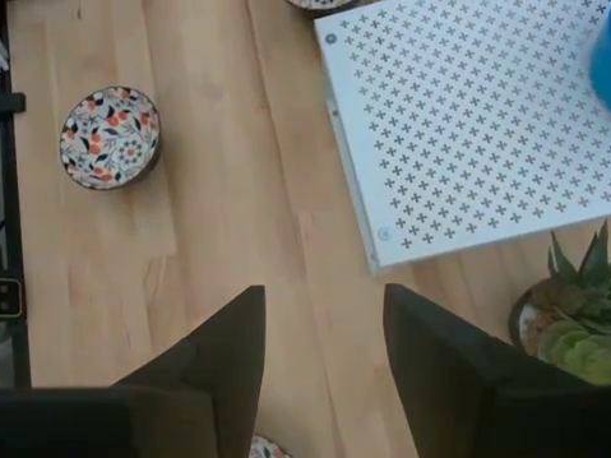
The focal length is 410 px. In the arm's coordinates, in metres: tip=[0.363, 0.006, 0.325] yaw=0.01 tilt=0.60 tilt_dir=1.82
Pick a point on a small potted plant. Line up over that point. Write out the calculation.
Small potted plant: pixel (592, 317)
Where the gripper would land: (351, 318)
Error right in the image: about 0.190 m
Error up in the image: about -0.002 m
Image right, in the arm's axes = (cos(yaw), sin(yaw)) = (cos(0.01), sin(0.01)) = (1.000, 0.010)
Image up, in the arm's axes = (-sin(yaw), cos(yaw)) = (-0.010, 1.000)
Move = error right * image right + error up * image up = 0.190 * (1.000, 0.010) + (-0.002) * (-0.010, 1.000) = (0.190, 0.000) m
New position = tip + move = (0.363, 0.006) + (0.190, 0.000) = (0.553, 0.006) m
Length of the move = sqrt(0.190^2 + 0.000^2) = 0.190 m
Lined up already (within 0.02 m)? 0.190 >= 0.02, so no
